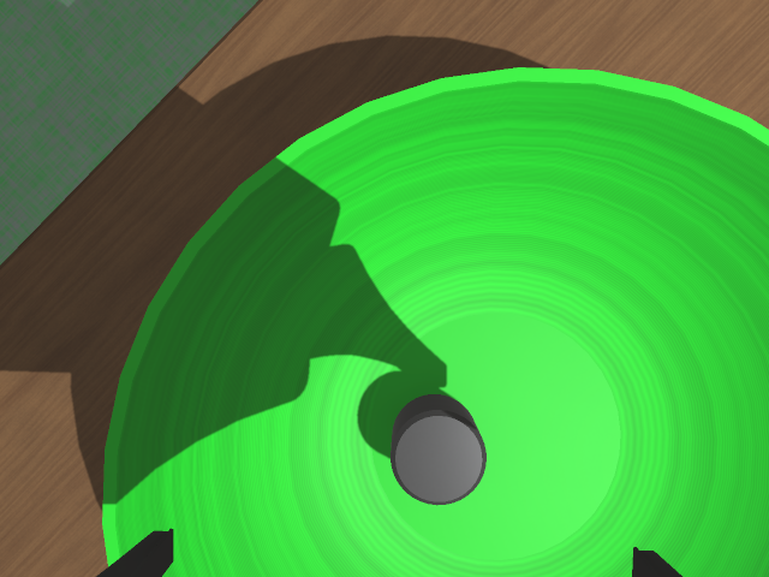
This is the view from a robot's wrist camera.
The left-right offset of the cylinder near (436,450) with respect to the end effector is ten millimetres to the right.
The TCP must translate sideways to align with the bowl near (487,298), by twenty-seven millimetres to the right.
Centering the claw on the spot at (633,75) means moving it seventy-four millimetres to the right and one hundred sixteen millimetres up.
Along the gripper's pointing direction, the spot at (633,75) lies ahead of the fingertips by ninety-two millimetres.
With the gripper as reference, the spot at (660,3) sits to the right.
